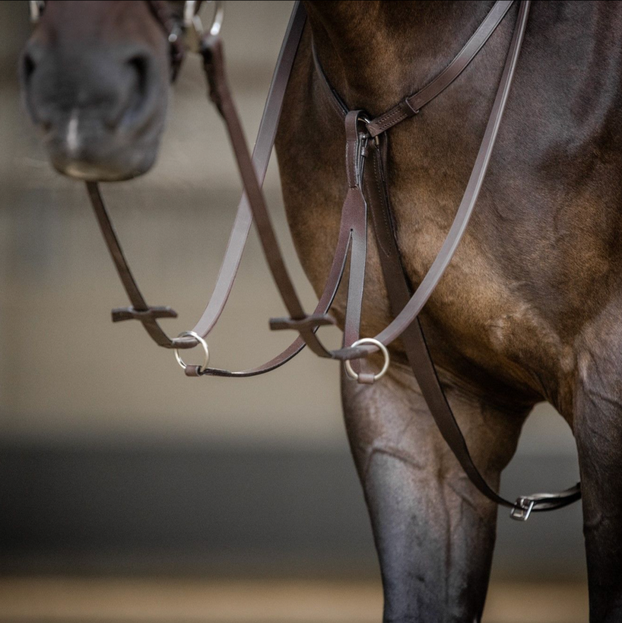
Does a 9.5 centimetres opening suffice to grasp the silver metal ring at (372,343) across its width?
Yep.
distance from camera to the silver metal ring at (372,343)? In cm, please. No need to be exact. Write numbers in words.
One hundred thirty-four centimetres.
